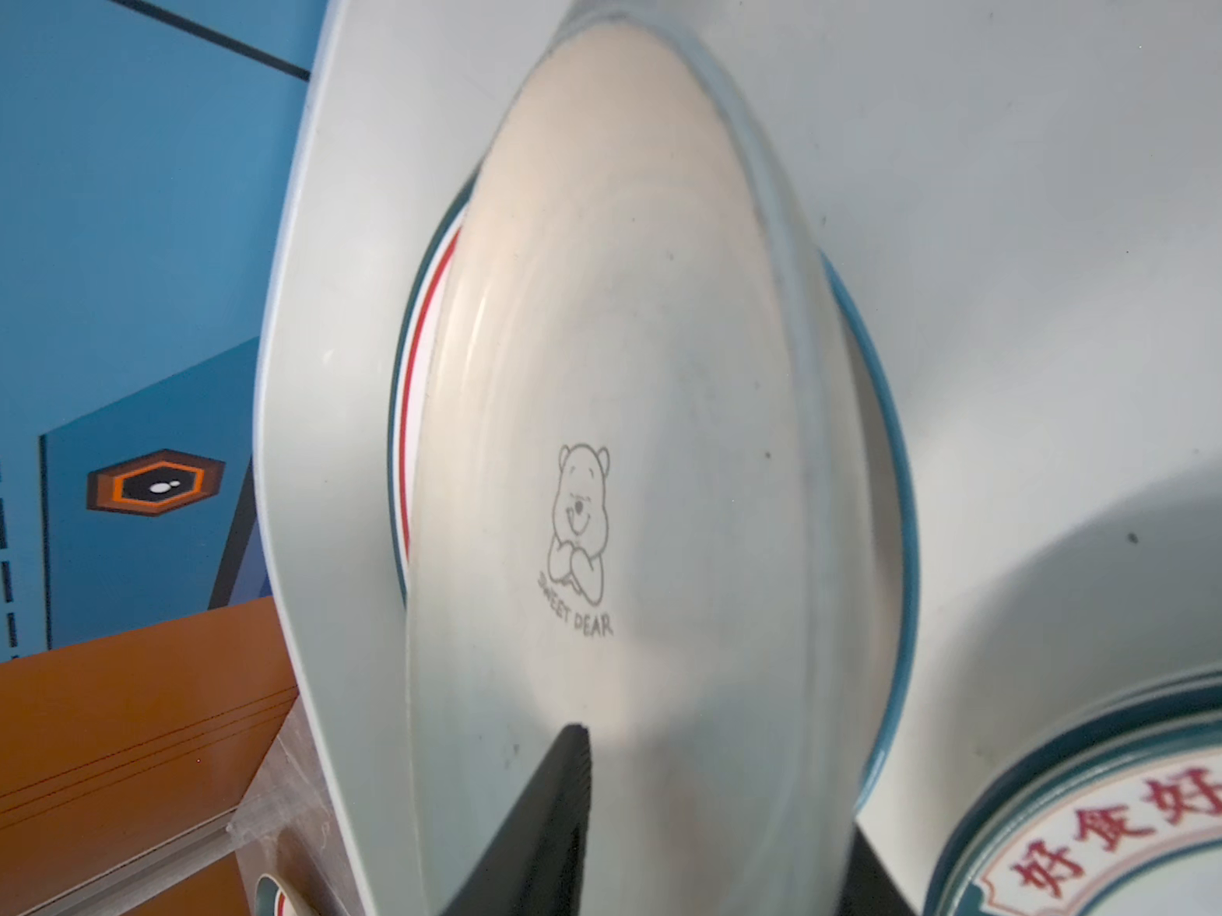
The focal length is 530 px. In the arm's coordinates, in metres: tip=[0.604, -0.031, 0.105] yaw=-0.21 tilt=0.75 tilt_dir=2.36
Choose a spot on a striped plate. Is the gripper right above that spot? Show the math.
Striped plate: pixel (405, 387)
Spot straight below the gripper: (836, 609)
Error right in the image ~ -0.154 m
Error up in the image ~ 0.063 m
Image right, in the arm's axes = (cos(yaw), sin(yaw)) = (cos(-0.21), sin(-0.21)) = (0.978, -0.208)
Image up, in the arm's axes = (-sin(yaw), cos(yaw)) = (0.208, 0.978)
Move = error right * image right + error up * image up = -0.154 * (0.978, -0.208) + 0.063 * (0.208, 0.978) = (-0.138, 0.094) m
Goal = tip + move = (0.604, -0.031) + (-0.138, 0.094) = (0.466, 0.063) m
Distance to move = sqrt((-0.138)**2 + 0.094**2) = 0.167 m
Lined up (within 0.02 m)? 0.167 >= 0.02, so no
